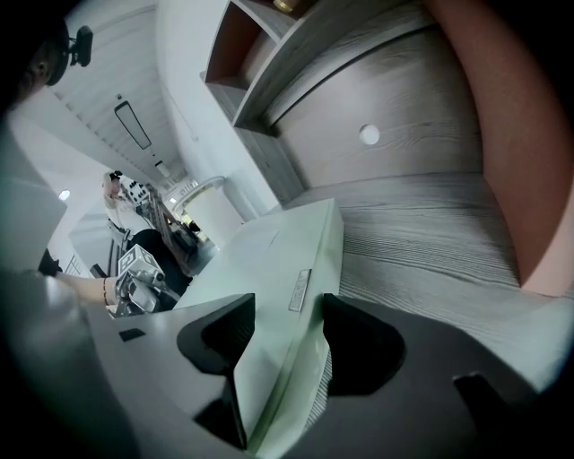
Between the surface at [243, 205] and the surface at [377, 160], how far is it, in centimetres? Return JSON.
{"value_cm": 136.5}
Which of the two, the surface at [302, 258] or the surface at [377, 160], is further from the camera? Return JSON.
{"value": "surface at [377, 160]"}
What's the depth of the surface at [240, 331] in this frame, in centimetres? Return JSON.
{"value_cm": 7.2}
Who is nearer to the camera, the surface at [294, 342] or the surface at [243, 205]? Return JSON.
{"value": "surface at [294, 342]"}
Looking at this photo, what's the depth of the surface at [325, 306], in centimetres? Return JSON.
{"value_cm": 9.1}
